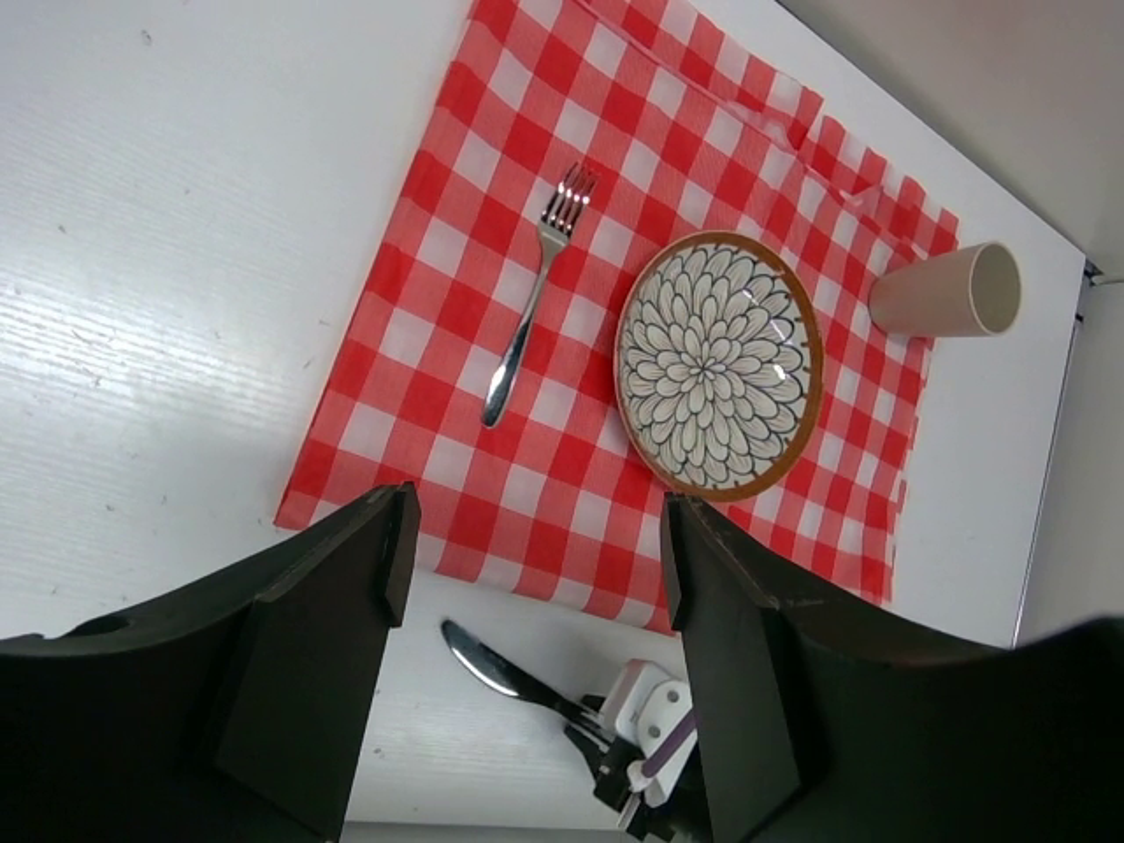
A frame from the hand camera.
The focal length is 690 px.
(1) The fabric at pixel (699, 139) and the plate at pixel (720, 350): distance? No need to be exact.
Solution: 166 mm.
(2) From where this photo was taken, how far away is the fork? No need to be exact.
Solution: 490 mm.
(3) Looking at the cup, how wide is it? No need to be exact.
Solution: 71 mm.
